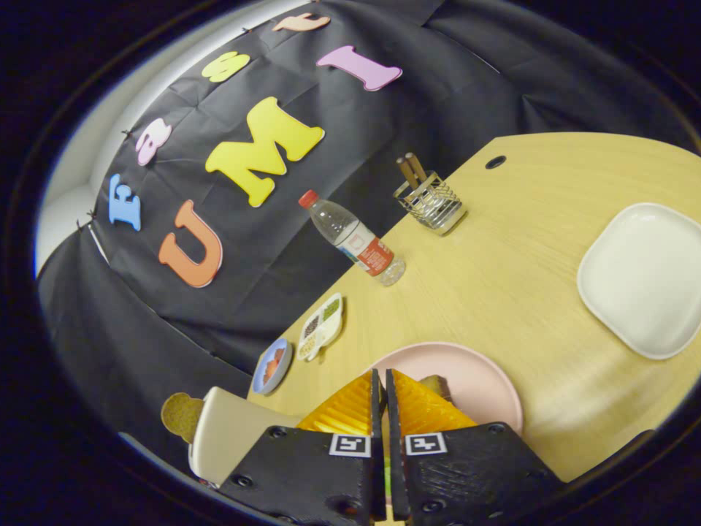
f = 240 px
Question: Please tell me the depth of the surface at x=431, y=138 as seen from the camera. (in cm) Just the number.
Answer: 65.2

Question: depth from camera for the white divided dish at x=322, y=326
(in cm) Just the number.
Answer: 49.9

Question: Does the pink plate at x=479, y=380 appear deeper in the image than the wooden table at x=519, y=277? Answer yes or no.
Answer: no

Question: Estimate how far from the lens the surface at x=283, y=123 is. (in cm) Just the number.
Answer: 63.5

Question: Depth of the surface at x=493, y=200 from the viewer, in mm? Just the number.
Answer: 342

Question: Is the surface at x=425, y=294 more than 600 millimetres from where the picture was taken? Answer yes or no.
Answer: no

